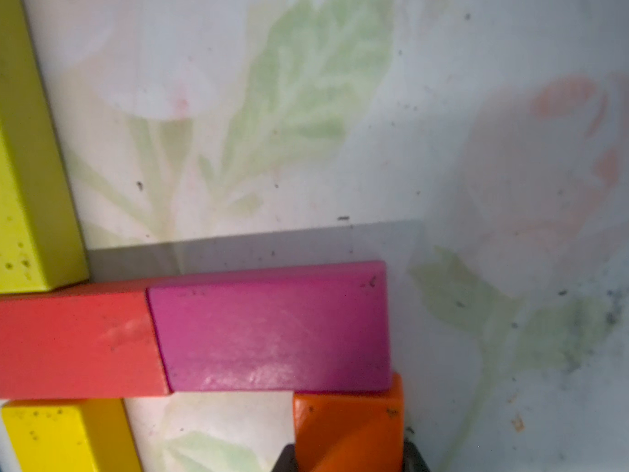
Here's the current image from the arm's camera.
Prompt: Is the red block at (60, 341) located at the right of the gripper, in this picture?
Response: no

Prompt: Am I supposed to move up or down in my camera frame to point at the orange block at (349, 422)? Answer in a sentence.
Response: Go up to aim at the orange block at (349, 422).

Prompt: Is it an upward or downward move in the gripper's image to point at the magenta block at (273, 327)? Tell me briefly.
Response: Up, in the camera frame.

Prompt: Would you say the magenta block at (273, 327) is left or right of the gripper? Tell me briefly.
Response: Looks like left.

